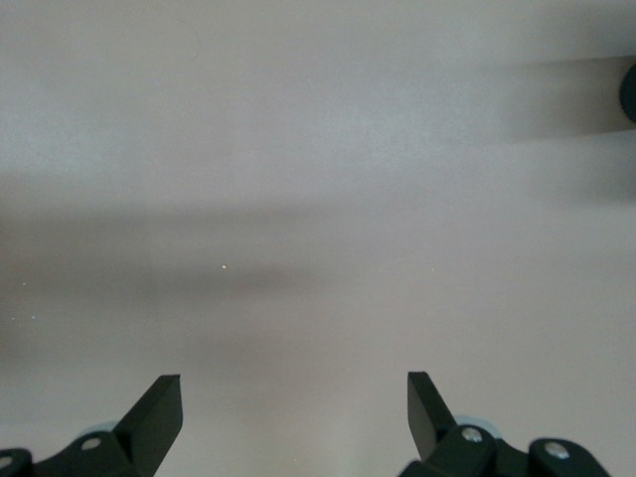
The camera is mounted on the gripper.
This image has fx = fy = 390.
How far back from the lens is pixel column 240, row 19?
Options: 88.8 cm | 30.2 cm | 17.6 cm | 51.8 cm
51.8 cm

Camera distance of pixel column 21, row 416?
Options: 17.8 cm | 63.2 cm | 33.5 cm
63.2 cm

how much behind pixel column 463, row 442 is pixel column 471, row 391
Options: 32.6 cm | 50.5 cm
50.5 cm

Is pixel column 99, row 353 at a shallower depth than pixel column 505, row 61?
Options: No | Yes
No

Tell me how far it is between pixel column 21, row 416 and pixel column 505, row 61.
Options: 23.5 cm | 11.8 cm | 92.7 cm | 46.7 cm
92.7 cm

